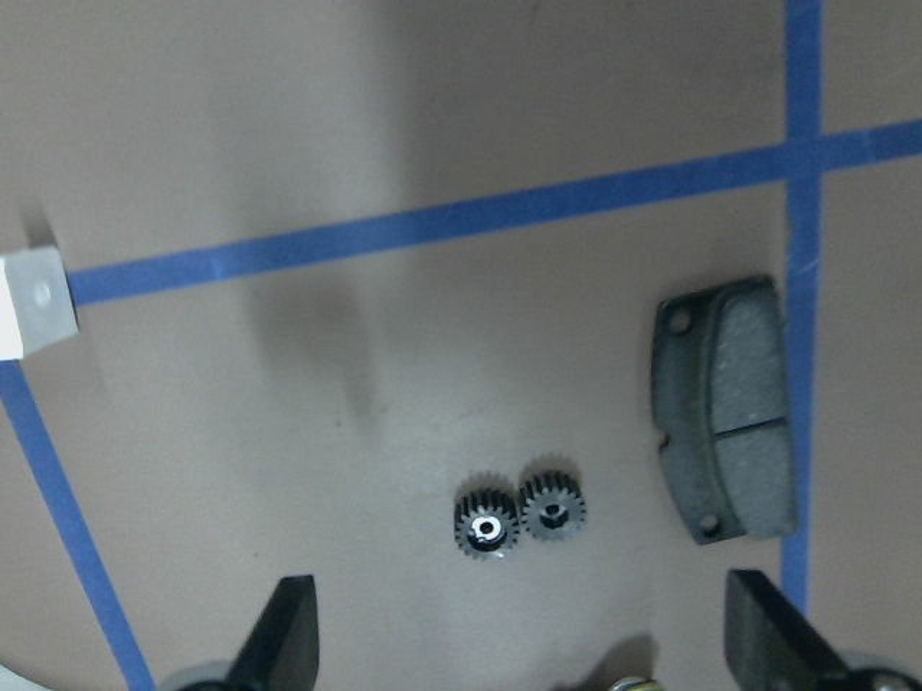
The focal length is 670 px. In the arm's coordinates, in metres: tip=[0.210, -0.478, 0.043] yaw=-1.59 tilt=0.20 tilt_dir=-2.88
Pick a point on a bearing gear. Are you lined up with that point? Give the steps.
Bearing gear: at (552, 508)
Going straight down, the gripper lands at: (492, 463)
Error right in the picture ≈ 0.020 m
Error up in the picture ≈ -0.016 m
Picture right, in the arm's axes = (cos(yaw), sin(yaw)) = (cos(-1.59), sin(-1.59)) = (-0.019, -1.000)
Picture up, in the arm's axes = (-sin(yaw), cos(yaw)) = (1.000, -0.019)
Move = error right × picture right + error up × picture up = 0.020 × (-0.019, -1.000) + (-0.016) × (1.000, -0.019) = (-0.016, -0.020) m
Target = tip + move = (0.210, -0.478) + (-0.016, -0.020) = (0.194, -0.498) m
Distance to move = √((-0.016)² + (-0.020)²) = 0.026 m
Lined up (within 0.02 m)? 0.026 ≥ 0.02, so no
